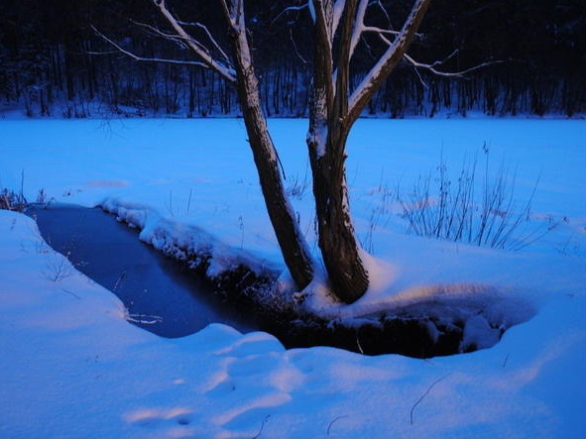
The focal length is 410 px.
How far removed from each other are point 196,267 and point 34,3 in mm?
3706

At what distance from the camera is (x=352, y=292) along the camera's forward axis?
4.15 metres

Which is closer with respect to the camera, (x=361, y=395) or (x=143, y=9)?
(x=361, y=395)

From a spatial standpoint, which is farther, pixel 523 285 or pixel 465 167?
pixel 465 167

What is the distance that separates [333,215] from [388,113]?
147 ft

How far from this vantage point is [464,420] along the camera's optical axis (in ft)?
7.40

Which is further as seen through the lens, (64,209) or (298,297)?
(64,209)

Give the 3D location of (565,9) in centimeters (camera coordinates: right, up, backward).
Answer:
(2673, 2076, -4231)

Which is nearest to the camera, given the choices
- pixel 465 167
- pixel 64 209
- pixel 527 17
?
pixel 64 209

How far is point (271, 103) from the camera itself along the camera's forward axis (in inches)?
1860

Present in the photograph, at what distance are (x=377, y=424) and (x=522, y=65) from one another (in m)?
45.2

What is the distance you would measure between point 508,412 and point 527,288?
5.48 feet

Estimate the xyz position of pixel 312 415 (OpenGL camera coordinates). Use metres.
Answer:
(0.10, -1.07, -2.28)

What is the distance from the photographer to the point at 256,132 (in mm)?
3938

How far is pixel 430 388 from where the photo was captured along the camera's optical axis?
251 cm

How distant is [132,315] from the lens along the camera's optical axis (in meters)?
4.10

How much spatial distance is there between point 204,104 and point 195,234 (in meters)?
42.4

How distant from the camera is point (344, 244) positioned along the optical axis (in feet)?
12.8

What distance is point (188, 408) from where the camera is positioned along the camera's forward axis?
2320mm

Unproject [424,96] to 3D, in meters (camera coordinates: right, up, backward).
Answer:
(15.95, 15.03, -51.17)

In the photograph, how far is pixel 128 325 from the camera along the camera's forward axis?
11.1 feet

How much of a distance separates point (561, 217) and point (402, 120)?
29894mm

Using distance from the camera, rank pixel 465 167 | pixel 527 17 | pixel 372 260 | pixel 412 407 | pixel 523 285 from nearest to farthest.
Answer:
pixel 412 407
pixel 523 285
pixel 372 260
pixel 465 167
pixel 527 17
